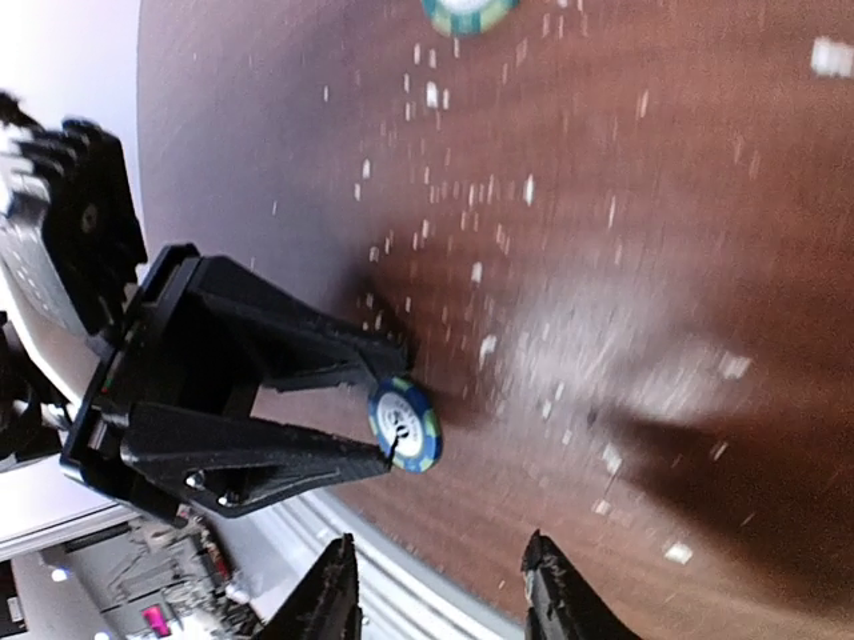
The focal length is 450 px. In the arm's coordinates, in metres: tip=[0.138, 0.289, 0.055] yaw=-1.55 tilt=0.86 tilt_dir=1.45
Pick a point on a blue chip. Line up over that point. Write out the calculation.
Blue chip: at (402, 410)
Spot straight below the gripper: (558, 476)
Gap right in the picture ≈ -0.061 m
Gap up in the picture ≈ 0.000 m
Picture right, in the arm's axes = (cos(yaw), sin(yaw)) = (cos(-1.55), sin(-1.55)) = (0.021, -1.000)
Picture up, in the arm's axes = (-sin(yaw), cos(yaw)) = (1.000, 0.021)
Move = gap right × picture right + gap up × picture up = -0.061 × (0.021, -1.000) + 0.000 × (1.000, 0.021) = (-0.001, 0.061) m
New position = tip + move = (0.138, 0.289) + (-0.001, 0.061) = (0.137, 0.350) m
Length of the move = √((-0.001)² + 0.061²) = 0.061 m
Already lined up (within 0.02 m)? 0.061 ≥ 0.02, so no
